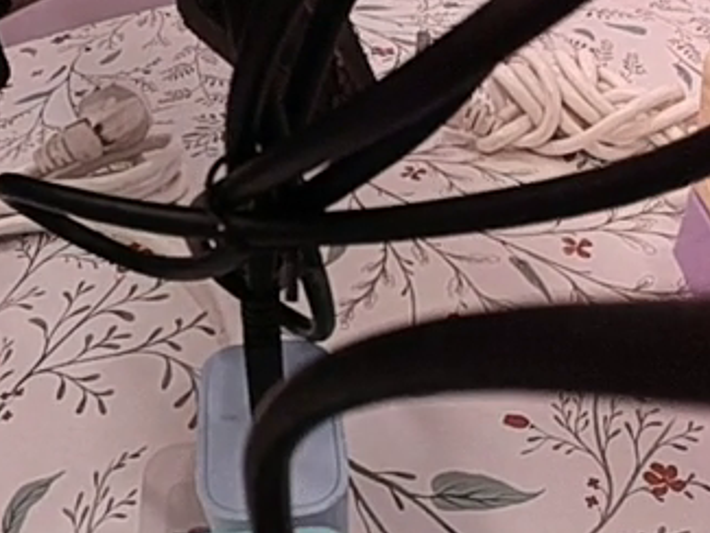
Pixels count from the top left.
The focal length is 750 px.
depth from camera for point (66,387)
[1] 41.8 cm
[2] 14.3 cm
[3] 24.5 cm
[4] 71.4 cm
[3] 24.5 cm

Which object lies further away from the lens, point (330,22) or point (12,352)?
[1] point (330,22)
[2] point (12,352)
[2] point (12,352)

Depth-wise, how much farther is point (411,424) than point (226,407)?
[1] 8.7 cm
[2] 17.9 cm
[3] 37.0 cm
[1] 8.7 cm

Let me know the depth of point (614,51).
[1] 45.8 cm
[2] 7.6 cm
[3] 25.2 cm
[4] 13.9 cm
[1] 45.8 cm

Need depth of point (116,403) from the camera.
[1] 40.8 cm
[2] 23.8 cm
[2] 23.8 cm

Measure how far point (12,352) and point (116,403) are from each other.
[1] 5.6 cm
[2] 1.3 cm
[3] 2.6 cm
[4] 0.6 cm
[1] 5.6 cm

